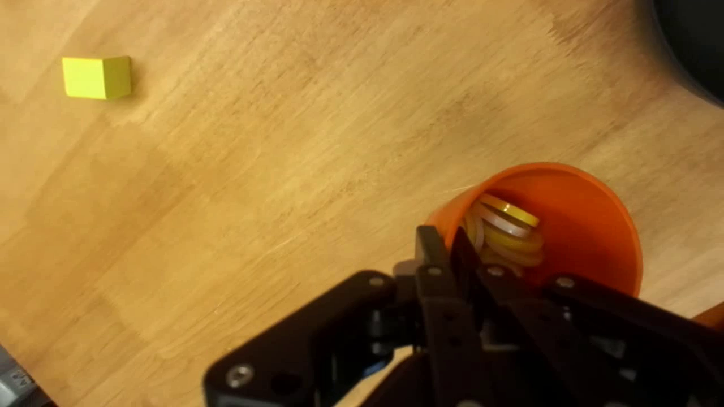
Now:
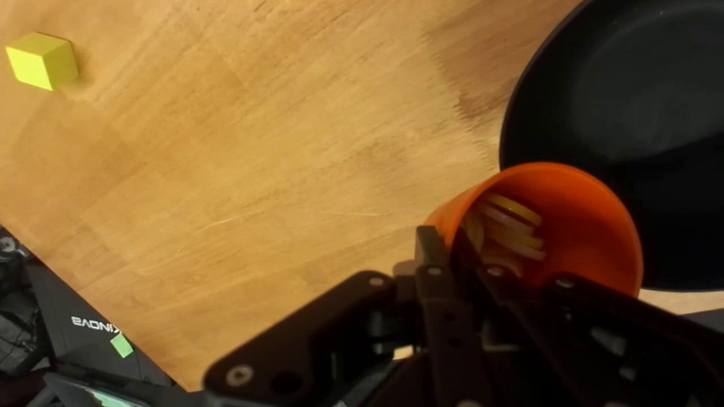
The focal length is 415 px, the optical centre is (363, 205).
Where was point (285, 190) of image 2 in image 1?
[361, 181]
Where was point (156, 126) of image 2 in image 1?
[212, 134]
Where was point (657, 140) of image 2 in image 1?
out of view
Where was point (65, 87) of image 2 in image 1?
[113, 110]
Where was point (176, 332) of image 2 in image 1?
out of view
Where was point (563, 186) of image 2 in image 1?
moved
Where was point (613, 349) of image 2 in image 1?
on the gripper
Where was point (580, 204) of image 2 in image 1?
moved
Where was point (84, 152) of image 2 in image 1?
[119, 190]
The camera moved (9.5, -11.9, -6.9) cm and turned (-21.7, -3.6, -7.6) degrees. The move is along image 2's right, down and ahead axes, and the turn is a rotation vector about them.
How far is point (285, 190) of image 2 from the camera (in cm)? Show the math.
Match in image 1: (361, 181)
Lens distortion: small
With the camera's turn undone = (361, 181) rotated by (21.7, 3.6, 7.6) degrees = (403, 13)
Shift in y = 13 - 190 = -177 px
Pixels from centre = 13 - 205 = -192 px
Depth = (focal length · move down - pixels from centre · move ahead) / shift = (415 · (-11.9) - (-192) · (-6.9)) / (-177) = (-4938.5 - 1324.8) / (-177) = -6263.3 / (-177) = 35.4 cm
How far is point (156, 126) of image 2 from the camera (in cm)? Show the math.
Match in image 1: (212, 134)
Lens distortion: small
With the camera's turn undone = (212, 134) rotated by (21.7, 3.6, 7.6) degrees = (243, -66)
Shift in y = -66 - 126 = -192 px
Pixels from centre = -66 - 205 = -271 px
Depth = (focal length · move down - pixels from centre · move ahead) / shift = (415 · (-11.9) - (-271) · (-6.9)) / (-192) = (-4938.5 - 1869.9) / (-192) = -6808.4 / (-192) = 35.5 cm
